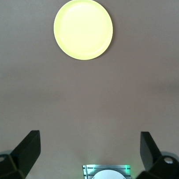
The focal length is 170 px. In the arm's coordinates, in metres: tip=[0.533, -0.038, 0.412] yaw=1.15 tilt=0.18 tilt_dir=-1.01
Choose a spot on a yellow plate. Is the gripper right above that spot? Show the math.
Yellow plate: pixel (83, 28)
Spot straight below the gripper: (111, 58)
Error right in the picture ≈ -0.086 m
Error up in the picture ≈ 0.096 m
Picture right, in the arm's axes = (cos(yaw), sin(yaw)) = (cos(1.15), sin(1.15)) = (0.408, 0.913)
Picture up, in the arm's axes = (-sin(yaw), cos(yaw)) = (-0.913, 0.408)
Move = error right × picture right + error up × picture up = -0.086 × (0.408, 0.913) + 0.096 × (-0.913, 0.408) = (-0.123, -0.039) m
Target = tip + move = (0.533, -0.038) + (-0.123, -0.039) = (0.410, -0.077) m
Distance to move = √((-0.123)² + (-0.039)²) = 0.129 m
Lined up (within 0.02 m)? 0.129 ≥ 0.02, so no
